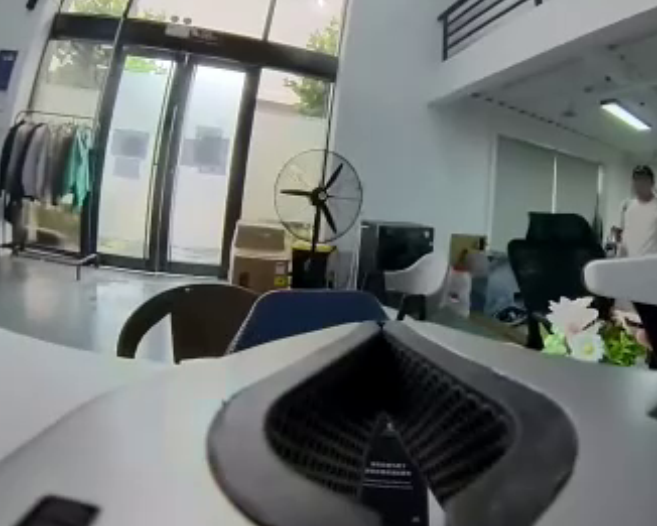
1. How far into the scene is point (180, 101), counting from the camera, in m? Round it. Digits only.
2.8
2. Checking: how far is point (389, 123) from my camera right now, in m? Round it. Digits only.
3.2
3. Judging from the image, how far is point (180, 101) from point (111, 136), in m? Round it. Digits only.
0.8
